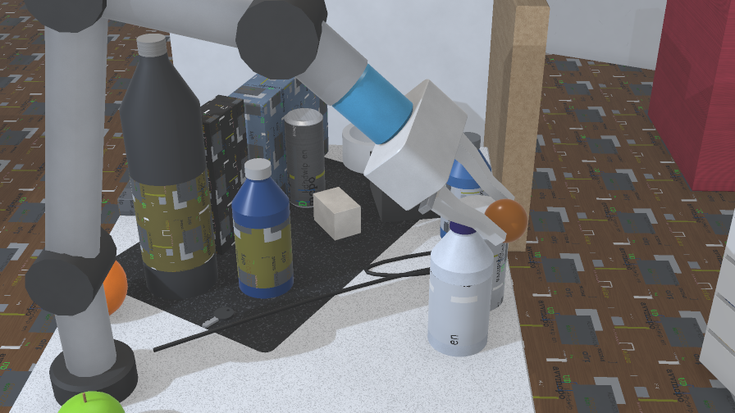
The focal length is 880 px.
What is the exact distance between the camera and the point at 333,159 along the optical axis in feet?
4.513

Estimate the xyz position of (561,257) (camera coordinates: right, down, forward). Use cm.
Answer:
(54.4, 14.4, 245.9)

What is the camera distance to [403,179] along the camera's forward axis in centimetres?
71.6

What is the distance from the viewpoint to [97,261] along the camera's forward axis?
2.713 ft

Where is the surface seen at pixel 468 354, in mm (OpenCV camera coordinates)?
(111, 162, 958)

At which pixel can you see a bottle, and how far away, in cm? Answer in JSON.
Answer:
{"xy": [168, 175], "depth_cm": 97.0}

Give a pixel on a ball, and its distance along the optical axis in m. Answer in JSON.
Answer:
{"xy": [509, 218], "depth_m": 0.768}

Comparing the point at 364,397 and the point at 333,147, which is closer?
the point at 364,397

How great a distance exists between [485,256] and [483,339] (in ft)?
0.348

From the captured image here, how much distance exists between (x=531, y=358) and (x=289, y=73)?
5.032ft

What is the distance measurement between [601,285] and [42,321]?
4.767 feet

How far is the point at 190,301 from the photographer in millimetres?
1049

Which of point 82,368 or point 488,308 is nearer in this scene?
point 82,368

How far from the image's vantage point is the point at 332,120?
1583mm

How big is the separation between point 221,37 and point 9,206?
226.1cm

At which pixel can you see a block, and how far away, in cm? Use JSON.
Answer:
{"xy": [337, 213], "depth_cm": 114.8}

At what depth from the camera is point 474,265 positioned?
0.905 metres

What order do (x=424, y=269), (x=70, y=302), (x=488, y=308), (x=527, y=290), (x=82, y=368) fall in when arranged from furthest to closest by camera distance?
(x=527, y=290) → (x=424, y=269) → (x=488, y=308) → (x=82, y=368) → (x=70, y=302)

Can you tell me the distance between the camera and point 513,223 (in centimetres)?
76.8

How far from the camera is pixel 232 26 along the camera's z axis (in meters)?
0.685
